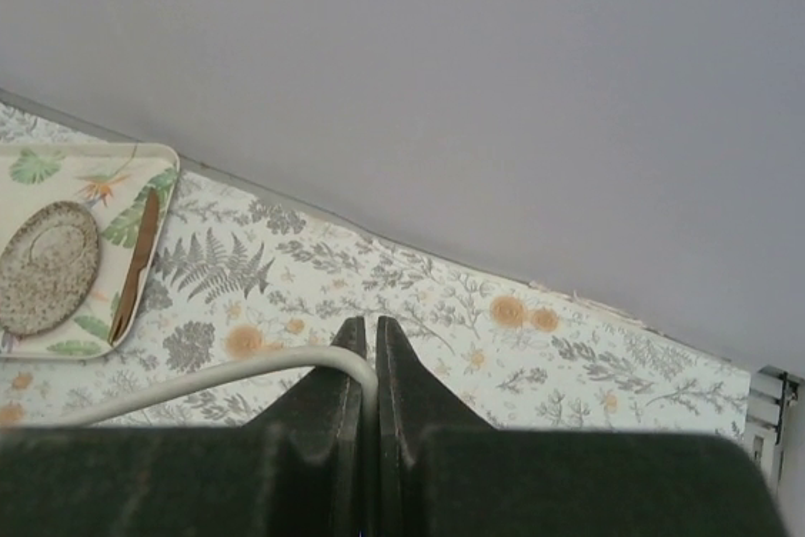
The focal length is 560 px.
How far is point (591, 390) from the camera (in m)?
0.573
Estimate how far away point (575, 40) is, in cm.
39.9
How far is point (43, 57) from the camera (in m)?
0.747
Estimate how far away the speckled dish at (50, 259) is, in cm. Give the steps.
True size ≈ 16.7 cm
Edges: (10, 331), (84, 208)
Size in pixels = √((84 − 10)² + (331 − 208)²) = 144 px
Distance = focal length × true size / size in pixels = 560 × 16.7 / 144 = 64.9 cm
